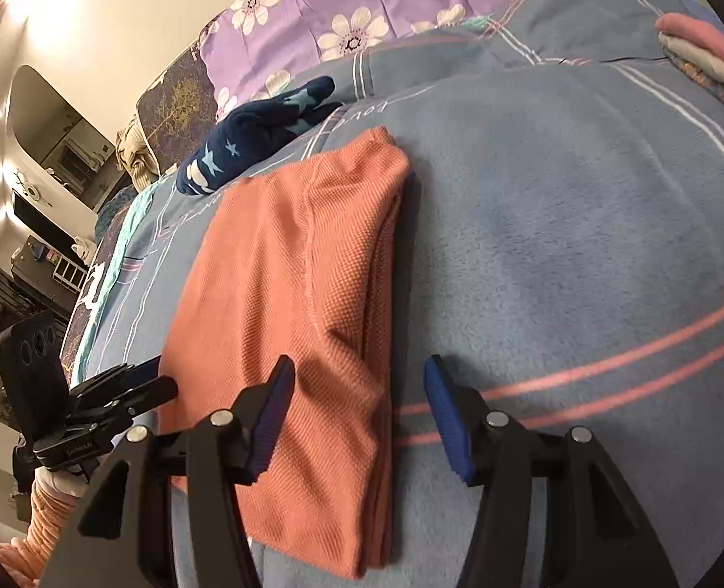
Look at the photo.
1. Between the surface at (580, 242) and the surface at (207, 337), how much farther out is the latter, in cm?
7.6 cm
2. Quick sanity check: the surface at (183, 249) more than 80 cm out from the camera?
No
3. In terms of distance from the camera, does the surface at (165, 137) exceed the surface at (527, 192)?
Yes
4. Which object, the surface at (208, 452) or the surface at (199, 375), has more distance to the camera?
The surface at (199, 375)
